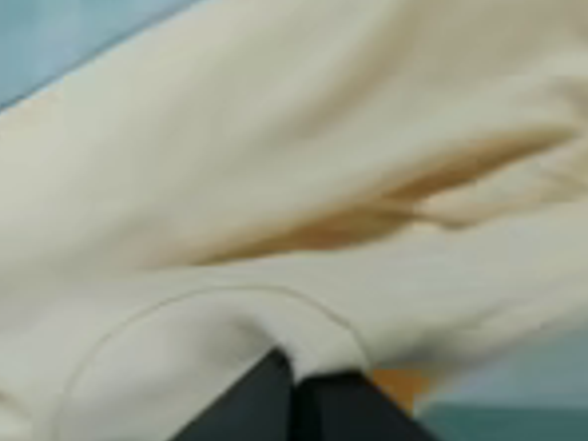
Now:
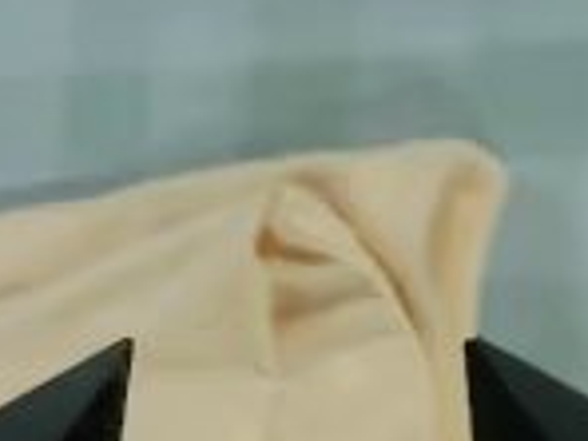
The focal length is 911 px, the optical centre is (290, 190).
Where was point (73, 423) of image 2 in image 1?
on the gripper
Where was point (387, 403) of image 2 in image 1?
out of view
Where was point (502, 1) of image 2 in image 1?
out of view
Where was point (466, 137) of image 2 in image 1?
out of view
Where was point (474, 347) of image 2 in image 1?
on the gripper
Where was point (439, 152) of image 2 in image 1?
out of view
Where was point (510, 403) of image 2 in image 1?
on the gripper
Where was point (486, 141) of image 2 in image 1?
out of view
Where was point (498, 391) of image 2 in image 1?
on the gripper
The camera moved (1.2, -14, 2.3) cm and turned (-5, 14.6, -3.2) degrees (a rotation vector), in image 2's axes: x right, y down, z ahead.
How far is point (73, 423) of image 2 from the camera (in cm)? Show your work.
In image 1: it moves with the camera, so can't triangulate
Estimated depth ≈ 15.5 cm
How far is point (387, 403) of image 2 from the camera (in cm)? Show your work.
In image 1: out of view, so can't triangulate
Estimated depth ≈ 28.4 cm
